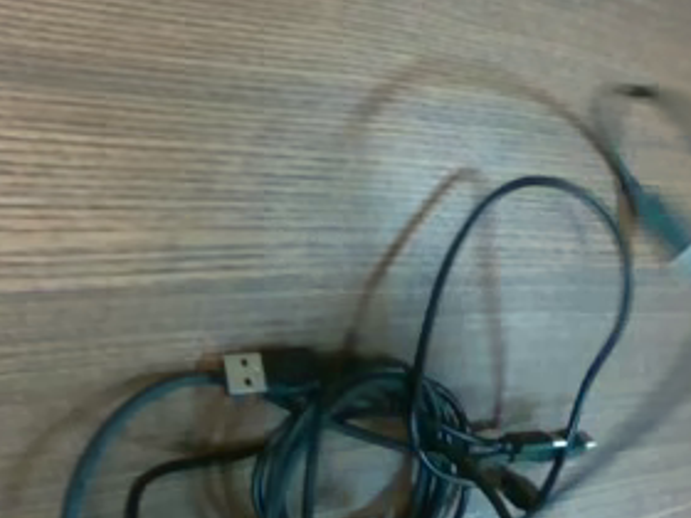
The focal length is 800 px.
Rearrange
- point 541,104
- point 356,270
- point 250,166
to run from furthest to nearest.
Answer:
point 541,104
point 356,270
point 250,166

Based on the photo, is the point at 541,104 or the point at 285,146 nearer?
the point at 285,146

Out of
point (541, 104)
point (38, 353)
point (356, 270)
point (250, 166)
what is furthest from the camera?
point (541, 104)

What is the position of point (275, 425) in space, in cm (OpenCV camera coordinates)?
(-2.2, 5.2, 25.2)

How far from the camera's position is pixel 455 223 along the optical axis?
284 mm

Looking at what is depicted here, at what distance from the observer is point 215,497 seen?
243mm

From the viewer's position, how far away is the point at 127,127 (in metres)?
0.22

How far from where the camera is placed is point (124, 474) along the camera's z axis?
0.743ft

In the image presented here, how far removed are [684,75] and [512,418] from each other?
0.17m

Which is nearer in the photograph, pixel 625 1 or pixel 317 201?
pixel 317 201

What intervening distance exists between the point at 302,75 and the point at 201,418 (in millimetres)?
107

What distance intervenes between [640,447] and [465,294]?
0.13m

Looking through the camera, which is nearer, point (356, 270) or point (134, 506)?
point (134, 506)

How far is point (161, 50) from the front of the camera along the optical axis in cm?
21.9

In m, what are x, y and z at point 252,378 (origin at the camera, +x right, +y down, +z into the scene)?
(-0.028, 0.036, 0.244)

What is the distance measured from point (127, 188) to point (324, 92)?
0.227ft

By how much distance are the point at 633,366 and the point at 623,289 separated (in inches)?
1.41

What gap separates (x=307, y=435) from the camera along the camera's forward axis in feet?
0.83

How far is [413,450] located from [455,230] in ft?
0.26

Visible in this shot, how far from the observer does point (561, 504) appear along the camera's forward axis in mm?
333

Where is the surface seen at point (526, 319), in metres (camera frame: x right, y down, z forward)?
(0.070, 0.023, 0.309)

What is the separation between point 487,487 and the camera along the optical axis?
29.6 cm

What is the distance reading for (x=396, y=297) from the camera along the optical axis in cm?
27.3
